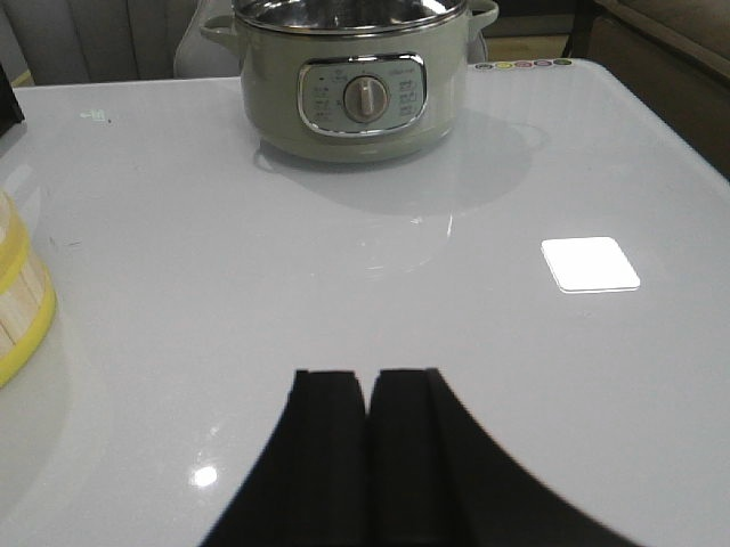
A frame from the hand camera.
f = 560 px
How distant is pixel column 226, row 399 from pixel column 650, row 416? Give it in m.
0.262 m
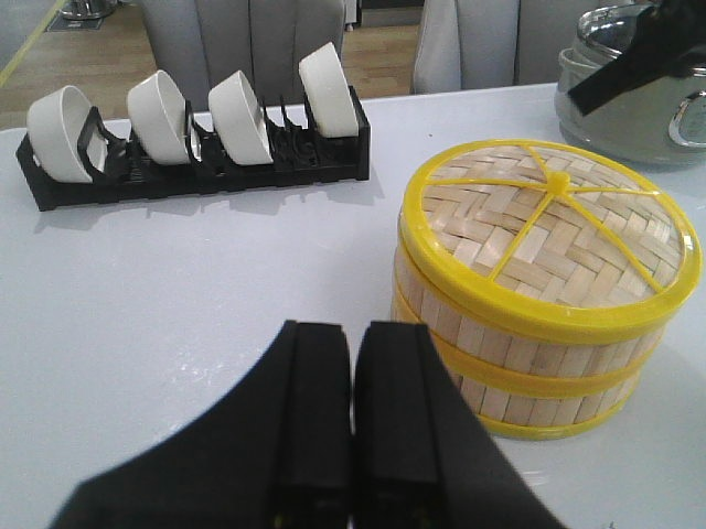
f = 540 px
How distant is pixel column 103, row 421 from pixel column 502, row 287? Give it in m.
0.329 m
